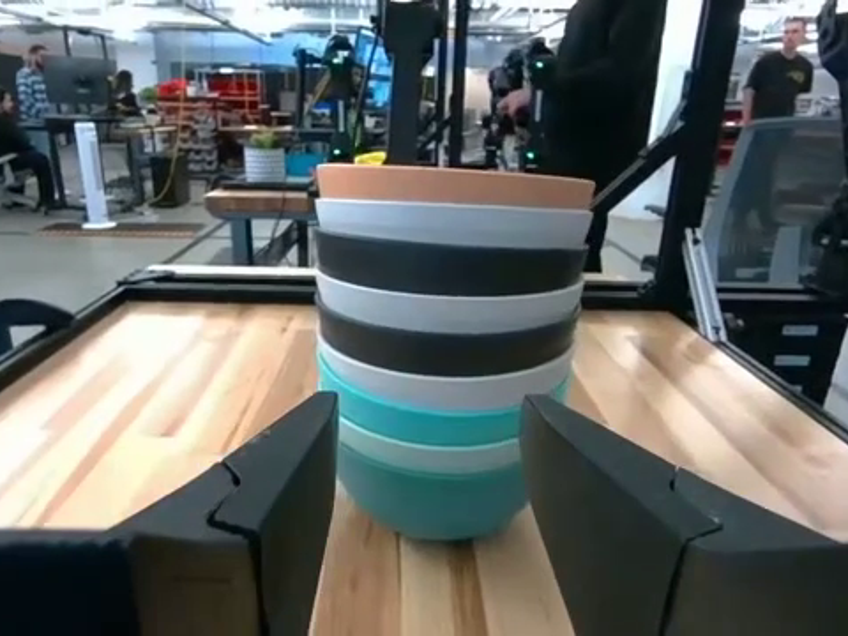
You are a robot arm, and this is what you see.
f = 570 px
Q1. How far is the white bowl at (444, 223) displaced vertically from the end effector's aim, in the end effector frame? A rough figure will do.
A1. up 12 millimetres

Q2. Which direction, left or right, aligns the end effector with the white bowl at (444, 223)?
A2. right

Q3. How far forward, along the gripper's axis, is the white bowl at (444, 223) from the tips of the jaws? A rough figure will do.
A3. 144 millimetres

